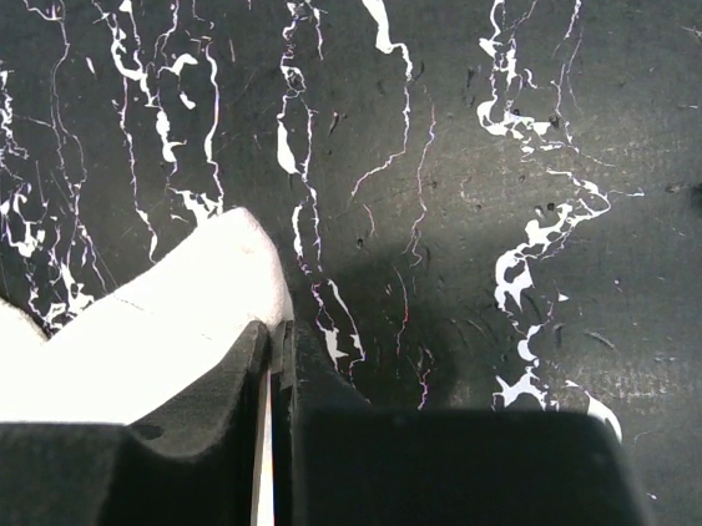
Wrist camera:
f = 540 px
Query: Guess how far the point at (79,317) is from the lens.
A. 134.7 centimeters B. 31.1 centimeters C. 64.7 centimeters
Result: B
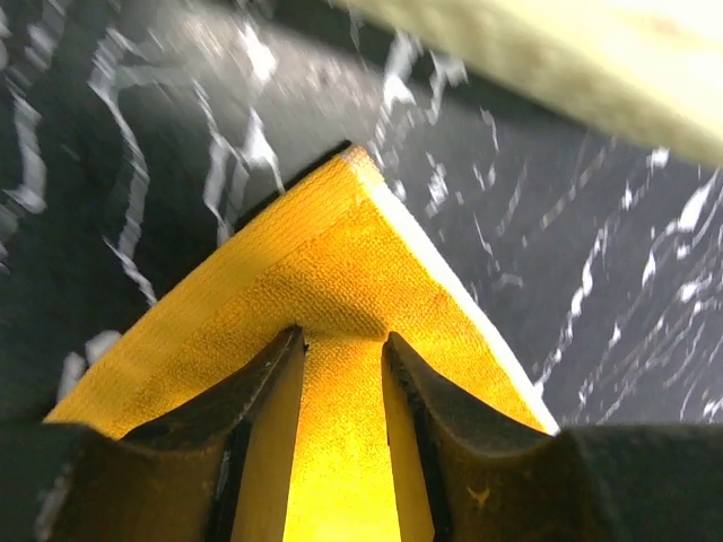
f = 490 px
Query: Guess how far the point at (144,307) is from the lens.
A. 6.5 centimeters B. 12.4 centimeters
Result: B
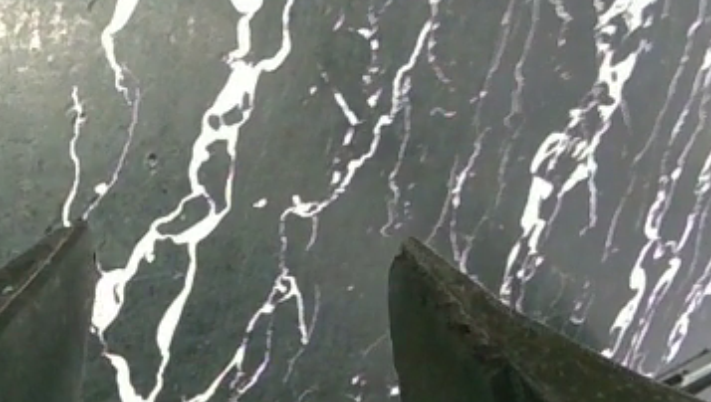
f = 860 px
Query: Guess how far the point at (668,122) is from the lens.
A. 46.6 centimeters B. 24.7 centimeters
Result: A
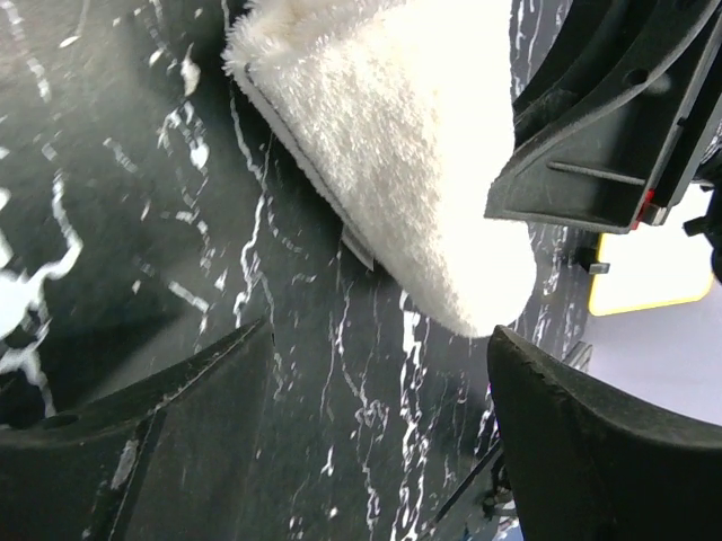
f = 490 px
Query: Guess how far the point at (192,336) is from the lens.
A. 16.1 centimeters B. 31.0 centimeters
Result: A
